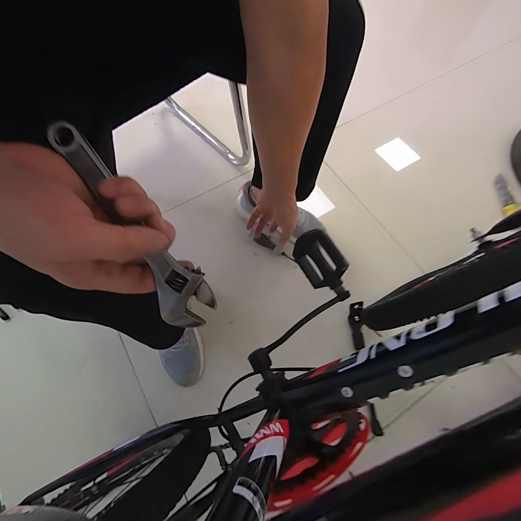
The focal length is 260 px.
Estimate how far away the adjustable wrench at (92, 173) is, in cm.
21.6
